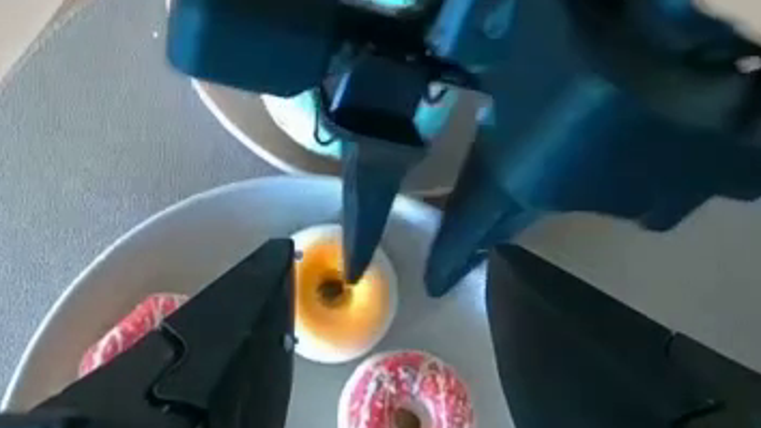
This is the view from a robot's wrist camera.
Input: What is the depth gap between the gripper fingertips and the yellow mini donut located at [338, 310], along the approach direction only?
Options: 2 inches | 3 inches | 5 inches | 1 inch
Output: 5 inches
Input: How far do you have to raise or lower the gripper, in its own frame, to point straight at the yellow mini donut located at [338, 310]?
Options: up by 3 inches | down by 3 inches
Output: down by 3 inches
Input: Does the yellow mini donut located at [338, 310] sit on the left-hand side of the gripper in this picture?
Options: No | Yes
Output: Yes
